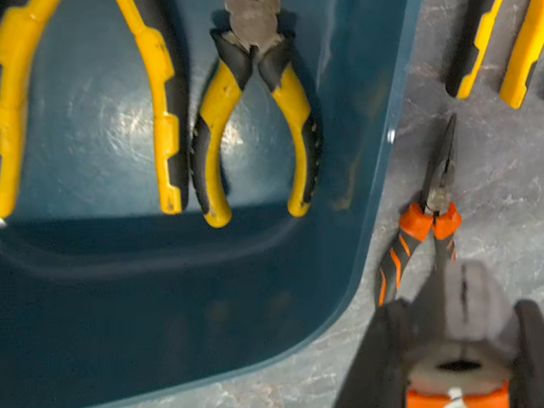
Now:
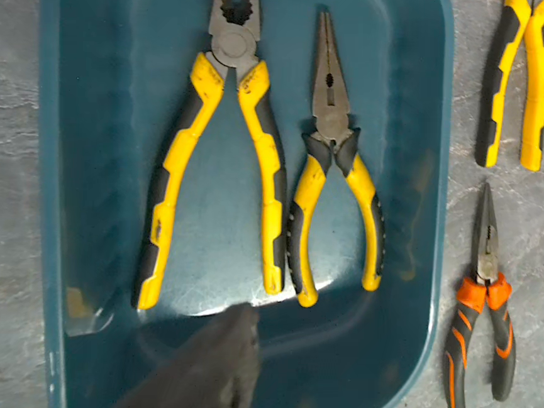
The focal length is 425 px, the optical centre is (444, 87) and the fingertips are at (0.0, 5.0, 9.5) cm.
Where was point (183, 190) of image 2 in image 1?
[33, 84]
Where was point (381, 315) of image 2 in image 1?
[306, 240]
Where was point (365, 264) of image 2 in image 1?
[292, 188]
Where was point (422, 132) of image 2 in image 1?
[375, 51]
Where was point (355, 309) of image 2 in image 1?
[277, 230]
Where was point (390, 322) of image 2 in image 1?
[316, 248]
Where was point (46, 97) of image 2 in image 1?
out of view
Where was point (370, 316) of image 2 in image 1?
[293, 239]
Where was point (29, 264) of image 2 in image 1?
out of view
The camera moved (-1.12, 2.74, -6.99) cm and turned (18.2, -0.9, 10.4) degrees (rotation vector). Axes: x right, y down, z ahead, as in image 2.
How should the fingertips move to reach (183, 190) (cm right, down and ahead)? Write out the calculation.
In image 1: (33, 84)
Lens distortion: small
With the camera's turn undone = (33, 84) rotated by (-18.2, 0.9, -10.4) degrees = (33, 303)
Disparity in x = 33 - 183 = -150 px
Pixels from centre = 33 - 444 = -411 px
Depth = (focal length * move right - pixels from centre * move ahead) / disparity = (425 * (-1.12) - (-411) * (-6.99)) / (-150) = (-476 - 2872.89) / (-150) = -3348.89 / (-150) = 22.3 cm
Right of the camera ~ -13.8 cm
Down from the camera ~ 5.1 cm
From the fingertips = (right, down, depth) - fingertips = (-13.8, 5.1, 22.3) - (0.0, 5.0, 9.5) = (-13.8, 0.1, 12.8) cm
Between the fingers? no
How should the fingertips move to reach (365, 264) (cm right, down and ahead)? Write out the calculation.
In image 1: (292, 188)
Lens distortion: small
With the camera's turn undone = (292, 188) rotated by (-18.2, 0.9, -10.4) degrees = (314, 378)
Disparity in y = 378 - 264 = 114 px
Pixels from centre = 378 - 87 = 291 px
Depth = (focal length * move down - pixels from centre * move ahead) / disparity = (425 * 2.74 - 291 * (-6.99)) / 114 = (1164.5 - (-2034.09)) / 114 = 3198.59 / 114 = 28.1 cm
Right of the camera ~ -5.2 cm
Down from the camera ~ 11.0 cm
From the fingertips = (right, down, depth) - fingertips = (-5.2, 11.0, 28.1) - (0.0, 5.0, 9.5) = (-5.2, 6.0, 18.6) cm
Between the fingers? no
